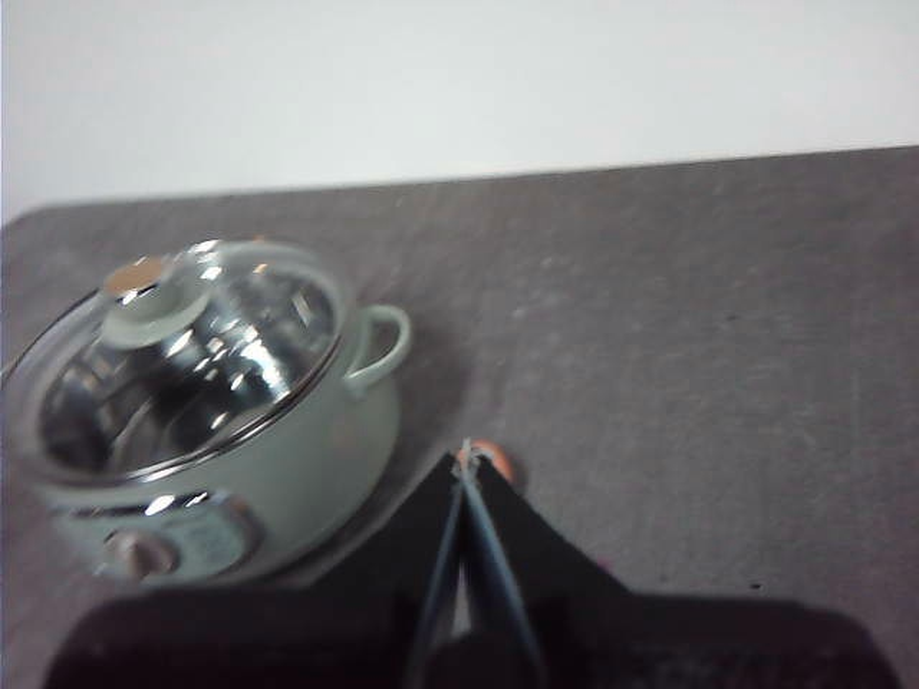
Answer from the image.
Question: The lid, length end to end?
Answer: About 21.3 centimeters.

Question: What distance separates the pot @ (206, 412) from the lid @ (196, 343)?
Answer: About 5.9 centimeters.

